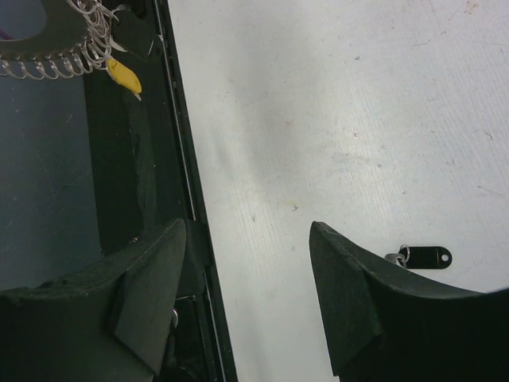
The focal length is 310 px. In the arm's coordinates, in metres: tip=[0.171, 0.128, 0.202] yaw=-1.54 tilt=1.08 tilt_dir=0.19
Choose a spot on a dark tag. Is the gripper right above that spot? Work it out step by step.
Dark tag: at (425, 258)
Where the gripper would land: (300, 241)
Offset right in the image ~ 0.124 m
Offset up in the image ~ -0.017 m
Image right, in the arm's axes = (cos(yaw), sin(yaw)) = (cos(-1.54), sin(-1.54)) = (0.031, -1.000)
Image up, in the arm's axes = (-sin(yaw), cos(yaw)) = (1.000, 0.031)
Move = offset right * image right + offset up * image up = 0.124 * (0.031, -1.000) + (-0.017) * (1.000, 0.031) = (-0.013, -0.125) m
Target = tip + move = (0.171, 0.128) + (-0.013, -0.125) = (0.158, 0.003) m
Length of the move = sqrt((-0.013)**2 + (-0.125)**2) = 0.126 m
Lined up (within 0.02 m)? 0.126 >= 0.02, so no
